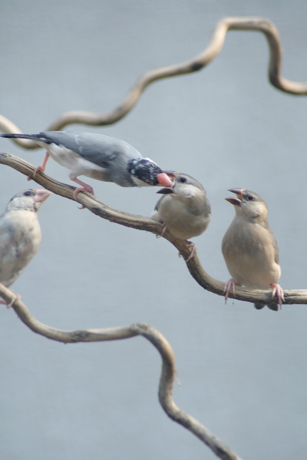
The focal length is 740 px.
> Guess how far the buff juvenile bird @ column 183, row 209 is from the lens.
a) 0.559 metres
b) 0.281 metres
a) 0.559 metres
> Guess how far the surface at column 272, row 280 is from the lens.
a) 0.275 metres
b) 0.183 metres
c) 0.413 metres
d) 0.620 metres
d) 0.620 metres
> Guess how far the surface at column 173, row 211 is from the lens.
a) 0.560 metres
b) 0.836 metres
a) 0.560 metres
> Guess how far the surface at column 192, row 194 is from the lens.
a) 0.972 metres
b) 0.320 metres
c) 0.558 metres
c) 0.558 metres
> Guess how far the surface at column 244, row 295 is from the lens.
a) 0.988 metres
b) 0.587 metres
b) 0.587 metres
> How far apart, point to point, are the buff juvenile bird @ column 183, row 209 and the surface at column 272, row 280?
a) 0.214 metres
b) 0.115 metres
b) 0.115 metres
